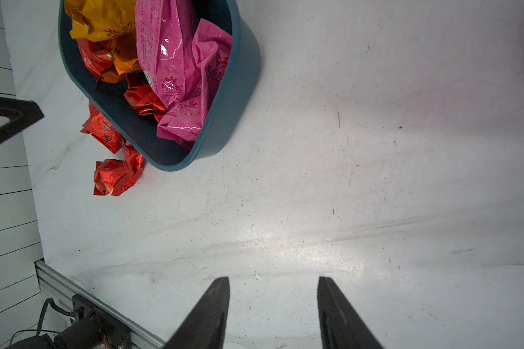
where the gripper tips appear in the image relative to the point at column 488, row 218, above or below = below
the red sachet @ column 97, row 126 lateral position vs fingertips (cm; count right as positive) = -25
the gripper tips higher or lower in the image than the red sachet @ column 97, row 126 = lower
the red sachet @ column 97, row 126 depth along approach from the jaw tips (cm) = 21
